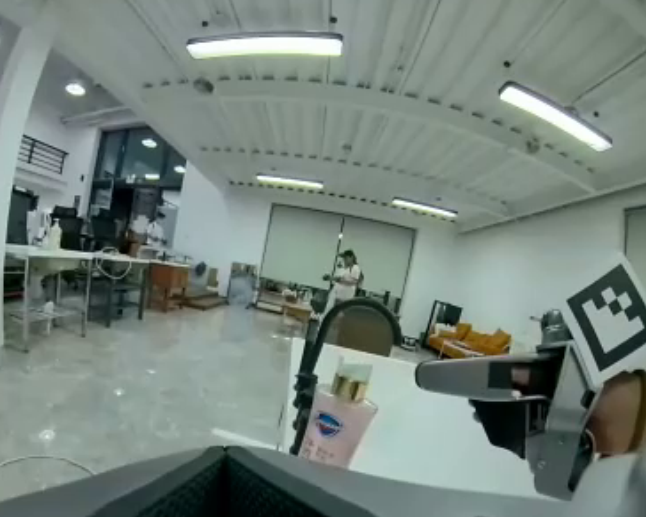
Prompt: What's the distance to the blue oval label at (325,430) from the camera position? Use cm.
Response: 25.7 cm

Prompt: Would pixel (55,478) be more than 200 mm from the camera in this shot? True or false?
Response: true

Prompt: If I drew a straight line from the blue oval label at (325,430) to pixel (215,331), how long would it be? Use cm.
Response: 325.6 cm

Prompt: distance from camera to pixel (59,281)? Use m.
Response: 1.745 m

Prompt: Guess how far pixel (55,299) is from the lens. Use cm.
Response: 169.4 cm

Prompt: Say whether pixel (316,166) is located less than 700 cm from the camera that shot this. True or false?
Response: true

